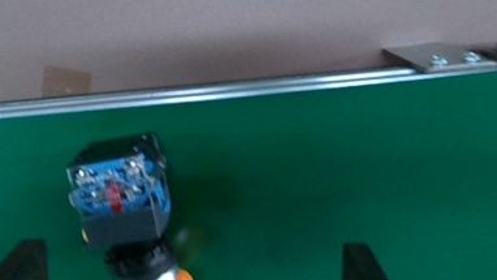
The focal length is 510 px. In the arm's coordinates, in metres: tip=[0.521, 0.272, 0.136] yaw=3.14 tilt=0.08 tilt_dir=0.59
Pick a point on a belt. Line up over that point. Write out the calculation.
Belt: at (255, 227)
Where the gripper would land: (216, 177)
Error right in the image: about 0.018 m
Error up in the image: about -0.025 m
Image right, in the arm's axes = (cos(yaw), sin(yaw)) = (cos(3.14), sin(3.14)) = (-1.000, 0.002)
Image up, in the arm's axes = (-sin(yaw), cos(yaw)) = (-0.002, -1.000)
Move = error right * image right + error up * image up = 0.018 * (-1.000, 0.002) + (-0.025) * (-0.002, -1.000) = (-0.018, 0.025) m
New position = tip + move = (0.521, 0.272) + (-0.018, 0.025) = (0.503, 0.297) m
Length of the move = sqrt((-0.018)^2 + 0.025^2) = 0.031 m
Lined up before moving (within 0.02 m)? 0.031 >= 0.02, so no
